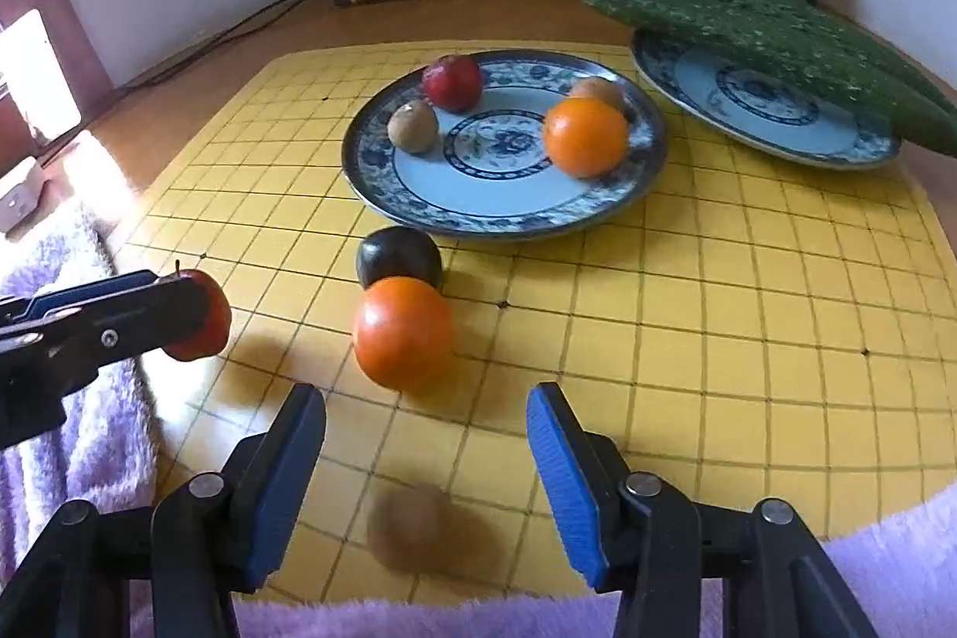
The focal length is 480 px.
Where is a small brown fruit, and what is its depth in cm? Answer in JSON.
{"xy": [412, 127], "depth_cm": 20.6}
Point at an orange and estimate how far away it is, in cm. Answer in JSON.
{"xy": [583, 134], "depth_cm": 16.7}
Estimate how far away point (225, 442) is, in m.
0.14
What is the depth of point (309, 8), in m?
0.45
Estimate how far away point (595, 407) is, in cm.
13.2
